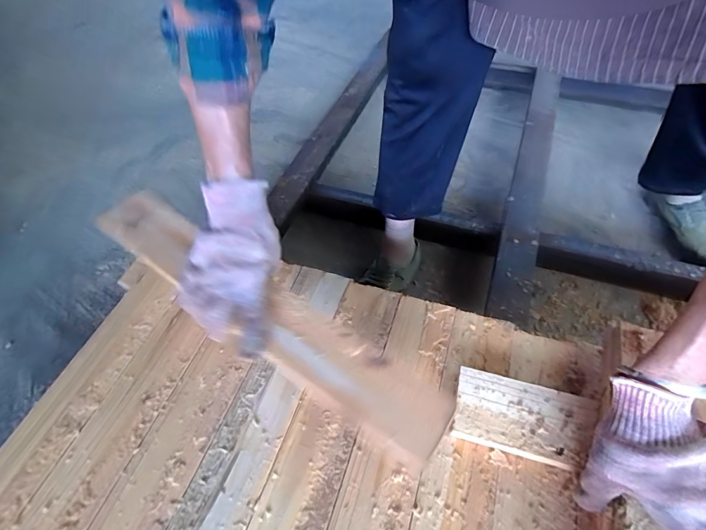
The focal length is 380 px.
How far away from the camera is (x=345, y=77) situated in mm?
1483

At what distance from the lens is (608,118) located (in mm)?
1024

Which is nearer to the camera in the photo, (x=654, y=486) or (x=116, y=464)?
(x=654, y=486)

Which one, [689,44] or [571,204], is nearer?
[689,44]

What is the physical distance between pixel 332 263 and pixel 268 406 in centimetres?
42.2

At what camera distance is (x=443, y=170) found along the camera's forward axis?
59.5 cm

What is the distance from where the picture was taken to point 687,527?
0.919 ft

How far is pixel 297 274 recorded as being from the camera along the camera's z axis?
53.5cm

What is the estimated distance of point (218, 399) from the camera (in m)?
0.44

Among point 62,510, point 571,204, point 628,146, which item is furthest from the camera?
point 628,146

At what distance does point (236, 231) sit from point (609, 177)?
877 millimetres

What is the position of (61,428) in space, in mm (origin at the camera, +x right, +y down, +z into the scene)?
(-325, 183, 426)

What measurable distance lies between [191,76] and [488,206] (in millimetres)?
650

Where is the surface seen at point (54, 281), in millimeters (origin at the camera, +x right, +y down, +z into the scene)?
(-633, 34, 810)

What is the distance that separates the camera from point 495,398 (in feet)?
1.33

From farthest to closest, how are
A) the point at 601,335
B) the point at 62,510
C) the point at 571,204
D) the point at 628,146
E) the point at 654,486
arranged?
the point at 628,146, the point at 571,204, the point at 601,335, the point at 62,510, the point at 654,486

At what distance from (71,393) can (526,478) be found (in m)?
0.51

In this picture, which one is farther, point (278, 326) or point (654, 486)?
point (278, 326)

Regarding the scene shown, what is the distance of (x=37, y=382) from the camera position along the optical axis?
0.67 meters

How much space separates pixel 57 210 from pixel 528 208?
43.99 inches

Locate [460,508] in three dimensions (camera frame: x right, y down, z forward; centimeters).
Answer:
(10.2, 23.2, 36.4)

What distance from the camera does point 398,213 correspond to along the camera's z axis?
2.101ft

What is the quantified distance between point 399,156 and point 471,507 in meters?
0.43
